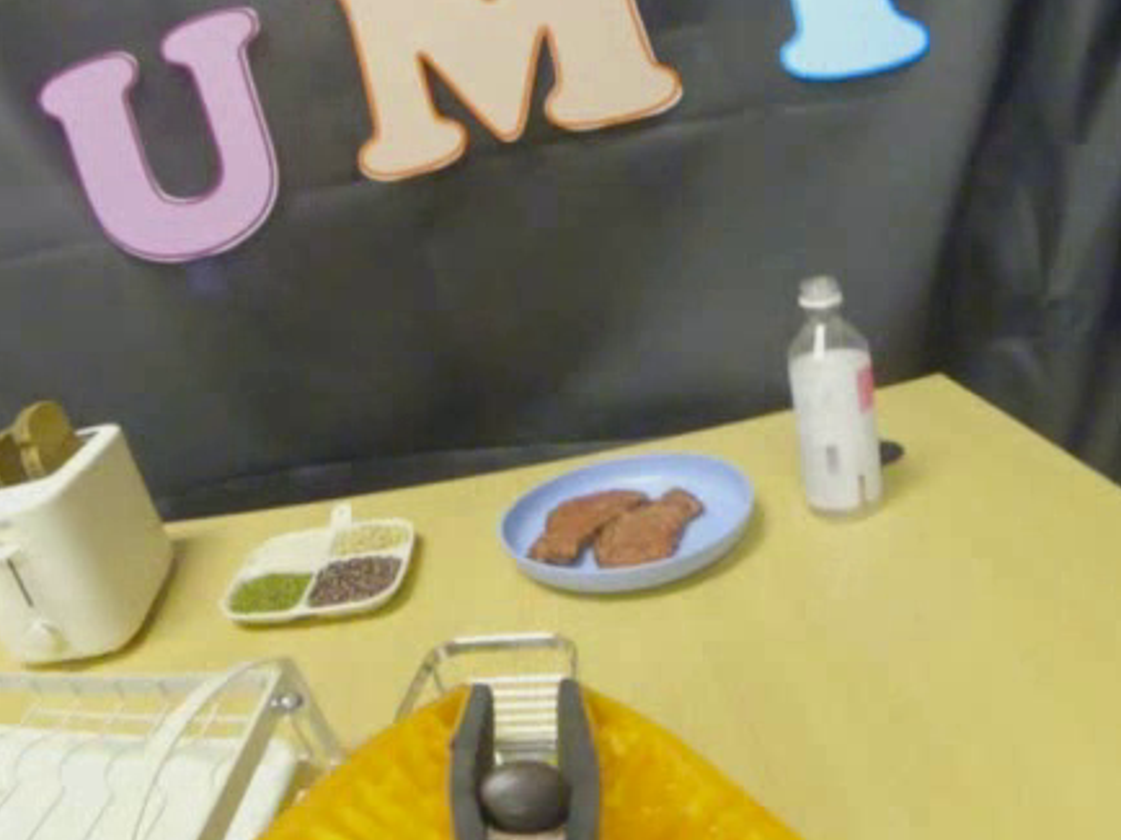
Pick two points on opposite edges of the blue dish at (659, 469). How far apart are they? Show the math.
Physical size ≈ 19.7 cm
Edges: (502, 542), (753, 506)
Apparent size = √((753 − 502)² + (542 − 506)²) = 254 px
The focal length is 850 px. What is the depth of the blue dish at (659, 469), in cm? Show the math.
Distance = focal length × physical size / apparent size = 850 × 19.7 / 254 = 65.9 cm
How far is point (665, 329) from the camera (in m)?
0.90
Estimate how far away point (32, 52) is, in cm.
85.9
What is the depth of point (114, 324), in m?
0.95
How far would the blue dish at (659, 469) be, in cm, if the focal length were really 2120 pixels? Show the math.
Distance = focal length × physical size / apparent size = 2120 × 19.7 / 254 = 164.4 cm
